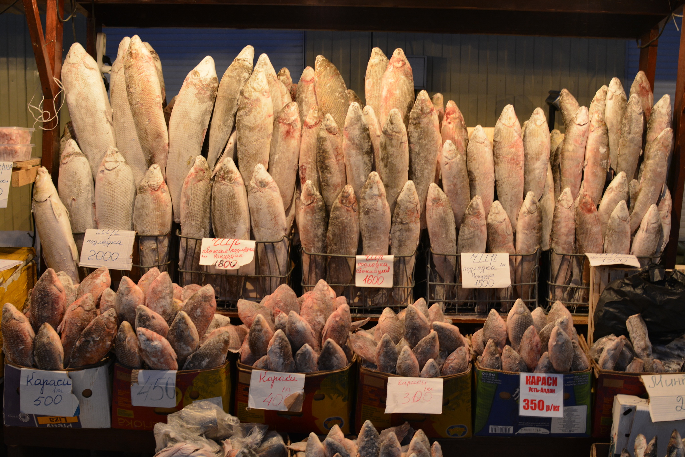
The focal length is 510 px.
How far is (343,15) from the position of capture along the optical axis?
2318 mm

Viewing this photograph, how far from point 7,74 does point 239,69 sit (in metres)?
3.17

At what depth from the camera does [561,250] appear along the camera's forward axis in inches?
82.2

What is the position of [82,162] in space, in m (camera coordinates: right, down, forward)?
(-1.08, -0.27, 2.14)

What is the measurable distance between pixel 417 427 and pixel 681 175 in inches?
60.0

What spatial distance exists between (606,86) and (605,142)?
36cm

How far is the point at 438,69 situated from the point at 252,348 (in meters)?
3.34

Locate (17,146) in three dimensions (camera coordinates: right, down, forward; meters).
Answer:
(-1.27, -0.32, 2.01)

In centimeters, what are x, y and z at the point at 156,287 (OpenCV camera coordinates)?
(-62, 20, 170)

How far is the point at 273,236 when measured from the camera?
2084 millimetres

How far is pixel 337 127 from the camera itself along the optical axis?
7.02 feet

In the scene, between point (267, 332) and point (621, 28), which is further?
point (621, 28)

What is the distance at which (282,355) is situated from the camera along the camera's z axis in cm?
157

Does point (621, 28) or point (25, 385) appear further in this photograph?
point (621, 28)

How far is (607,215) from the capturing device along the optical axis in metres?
2.10

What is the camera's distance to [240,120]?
6.97ft

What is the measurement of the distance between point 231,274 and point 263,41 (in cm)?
277

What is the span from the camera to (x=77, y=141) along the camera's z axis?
2.22 metres

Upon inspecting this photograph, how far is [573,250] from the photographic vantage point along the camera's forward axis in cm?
210

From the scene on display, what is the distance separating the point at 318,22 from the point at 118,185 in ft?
3.77

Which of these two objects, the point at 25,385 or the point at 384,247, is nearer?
the point at 25,385
